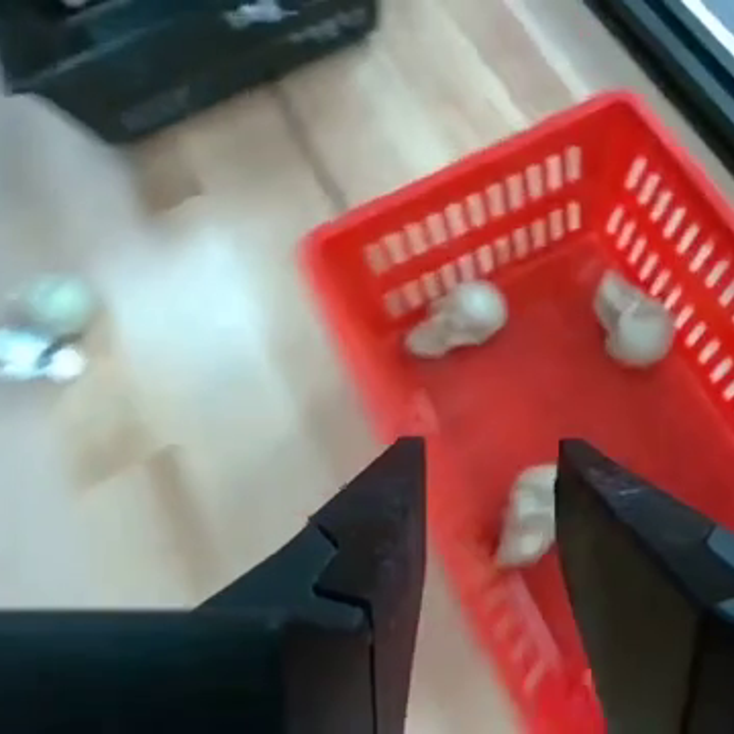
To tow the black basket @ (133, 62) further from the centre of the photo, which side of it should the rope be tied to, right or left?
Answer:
left
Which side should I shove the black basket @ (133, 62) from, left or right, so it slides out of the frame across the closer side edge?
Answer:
right
